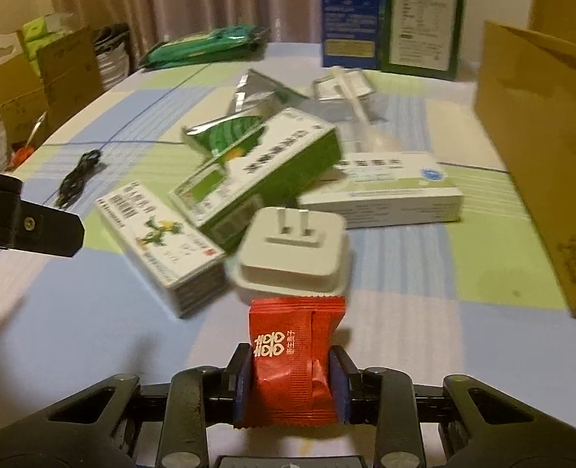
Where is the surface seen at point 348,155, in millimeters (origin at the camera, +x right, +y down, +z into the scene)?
(49, -64, 298)

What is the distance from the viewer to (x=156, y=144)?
38.5cm

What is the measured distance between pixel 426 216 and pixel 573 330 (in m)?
0.13

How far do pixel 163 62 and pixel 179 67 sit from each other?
37 millimetres

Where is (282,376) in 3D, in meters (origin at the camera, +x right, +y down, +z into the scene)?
(-0.002, 0.048, 0.121)

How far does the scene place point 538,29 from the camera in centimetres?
54.9

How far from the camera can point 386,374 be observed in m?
0.09

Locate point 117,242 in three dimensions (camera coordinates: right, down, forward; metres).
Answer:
(-0.125, 0.004, 0.256)

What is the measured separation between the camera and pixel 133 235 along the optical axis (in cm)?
22.4

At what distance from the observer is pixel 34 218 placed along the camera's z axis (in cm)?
11.7

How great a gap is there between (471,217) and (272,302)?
199 mm

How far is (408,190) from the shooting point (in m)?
0.26

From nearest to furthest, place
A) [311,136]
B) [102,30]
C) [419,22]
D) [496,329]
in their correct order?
[496,329] < [311,136] < [419,22] < [102,30]

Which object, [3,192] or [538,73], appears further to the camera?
[538,73]

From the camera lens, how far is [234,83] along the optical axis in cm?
51.8

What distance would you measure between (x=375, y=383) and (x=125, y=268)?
201 mm

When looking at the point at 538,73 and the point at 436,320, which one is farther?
the point at 538,73

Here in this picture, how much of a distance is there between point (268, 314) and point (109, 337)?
116 mm

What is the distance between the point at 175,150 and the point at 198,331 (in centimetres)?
23.3

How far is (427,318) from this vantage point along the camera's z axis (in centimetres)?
19.9

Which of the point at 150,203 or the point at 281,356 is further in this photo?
the point at 150,203

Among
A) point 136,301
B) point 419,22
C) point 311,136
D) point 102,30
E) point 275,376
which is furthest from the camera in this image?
point 102,30

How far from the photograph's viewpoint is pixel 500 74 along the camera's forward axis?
1.051 feet
